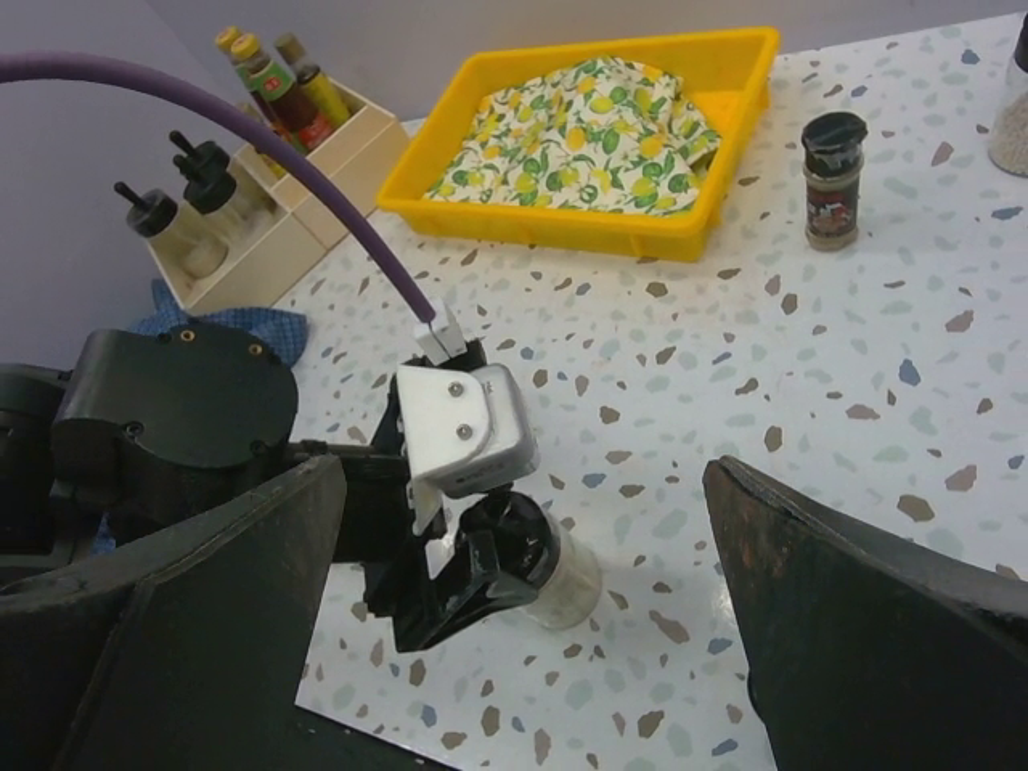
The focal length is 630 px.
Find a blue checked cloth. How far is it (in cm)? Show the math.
Pixel: (280, 328)
Opposite edges: (156, 308), (305, 341)
Size in the image = sqrt((305 - 156)^2 + (341 - 308)^2) = 153 px
Actual size ≈ 17.4 cm
Distance from the camera = focal length * actual size / size in the image = 630 * 17.4 / 153 = 71.6 cm
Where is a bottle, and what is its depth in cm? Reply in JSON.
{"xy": [315, 84], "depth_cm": 79.7}
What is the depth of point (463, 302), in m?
0.648
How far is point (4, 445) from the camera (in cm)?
22.1
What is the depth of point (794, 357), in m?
0.479
